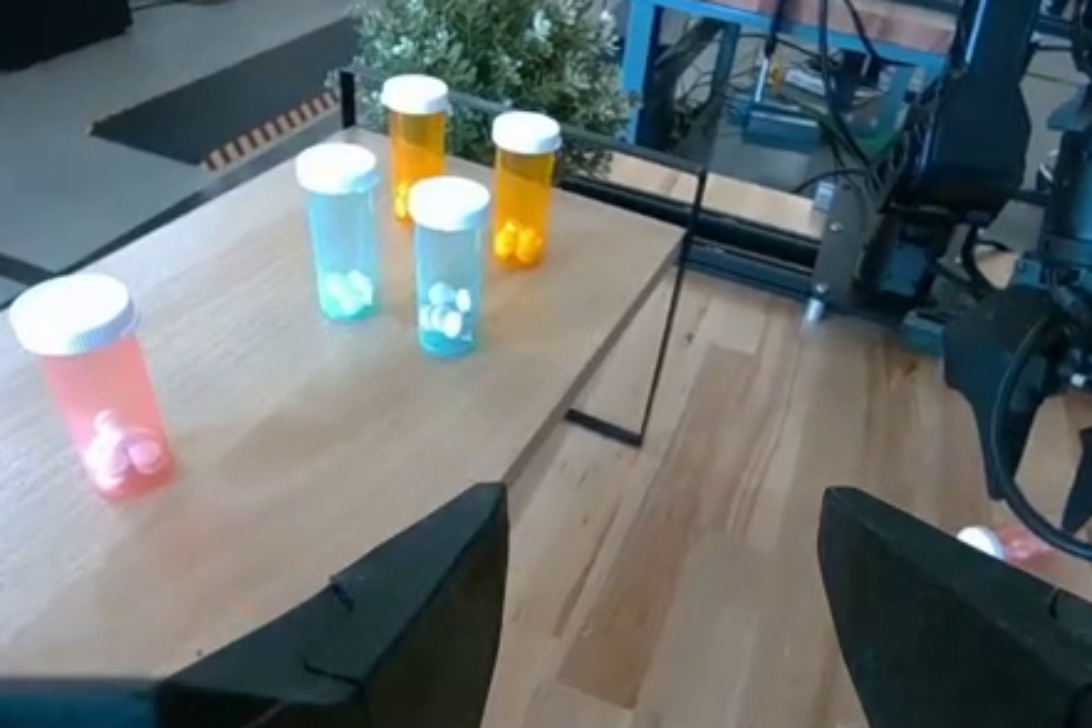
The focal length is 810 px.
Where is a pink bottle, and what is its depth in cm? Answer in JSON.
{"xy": [70, 315], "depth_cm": 19.9}
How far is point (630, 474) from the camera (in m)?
0.47
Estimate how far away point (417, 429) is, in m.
0.27
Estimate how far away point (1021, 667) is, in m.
0.07
